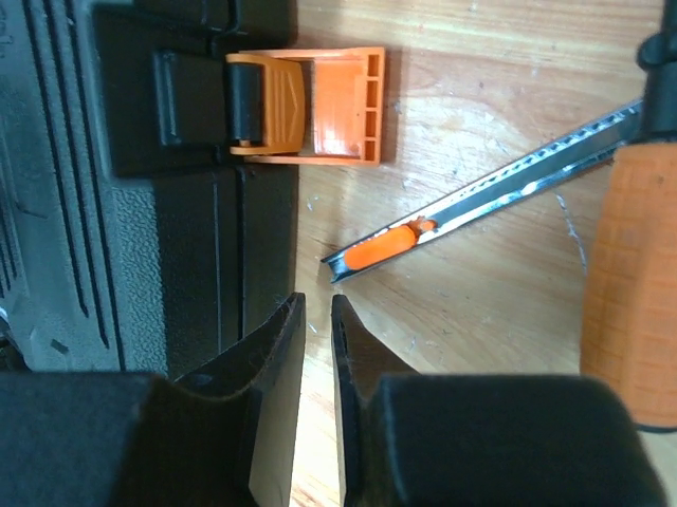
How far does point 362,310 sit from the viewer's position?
0.159 meters

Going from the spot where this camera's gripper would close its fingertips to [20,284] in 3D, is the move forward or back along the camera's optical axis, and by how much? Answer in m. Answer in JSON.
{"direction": "forward", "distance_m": 0.028}

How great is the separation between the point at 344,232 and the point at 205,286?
0.054 metres

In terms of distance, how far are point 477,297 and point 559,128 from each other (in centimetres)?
5.5

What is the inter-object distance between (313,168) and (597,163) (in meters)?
0.092

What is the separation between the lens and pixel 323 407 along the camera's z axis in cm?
18.4

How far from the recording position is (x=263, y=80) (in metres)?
0.127

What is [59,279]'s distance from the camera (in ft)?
0.496

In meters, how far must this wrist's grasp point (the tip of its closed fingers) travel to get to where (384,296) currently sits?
0.025

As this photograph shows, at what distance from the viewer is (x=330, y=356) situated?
0.572ft

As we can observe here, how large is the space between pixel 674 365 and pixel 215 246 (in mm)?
122

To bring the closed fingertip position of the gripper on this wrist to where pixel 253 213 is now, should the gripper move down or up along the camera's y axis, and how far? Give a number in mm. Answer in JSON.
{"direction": "up", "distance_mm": 32}

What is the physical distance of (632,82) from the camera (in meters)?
0.098

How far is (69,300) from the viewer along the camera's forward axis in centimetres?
15.1

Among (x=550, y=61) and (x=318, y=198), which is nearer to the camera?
(x=550, y=61)

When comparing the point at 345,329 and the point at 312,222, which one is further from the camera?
the point at 312,222

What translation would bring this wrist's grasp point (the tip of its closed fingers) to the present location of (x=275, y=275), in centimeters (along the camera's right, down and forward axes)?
(-1.7, -1.0, 1.1)

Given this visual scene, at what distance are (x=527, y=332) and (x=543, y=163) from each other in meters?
0.051

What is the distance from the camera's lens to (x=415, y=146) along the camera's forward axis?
0.132 m

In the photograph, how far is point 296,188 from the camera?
16.0 centimetres

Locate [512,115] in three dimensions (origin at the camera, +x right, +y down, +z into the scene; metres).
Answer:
(0.049, -0.038, 0.114)

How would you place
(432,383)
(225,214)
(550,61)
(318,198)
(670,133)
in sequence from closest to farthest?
(432,383) → (670,133) → (550,61) → (225,214) → (318,198)

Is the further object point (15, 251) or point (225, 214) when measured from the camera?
point (15, 251)

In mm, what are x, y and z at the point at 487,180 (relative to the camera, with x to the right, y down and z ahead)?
(45, -21, 121)

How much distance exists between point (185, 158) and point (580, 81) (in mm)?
111

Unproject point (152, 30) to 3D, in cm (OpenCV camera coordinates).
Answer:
(-4.9, -5.9, 10.9)

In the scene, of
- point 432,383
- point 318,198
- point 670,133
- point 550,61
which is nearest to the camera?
point 432,383
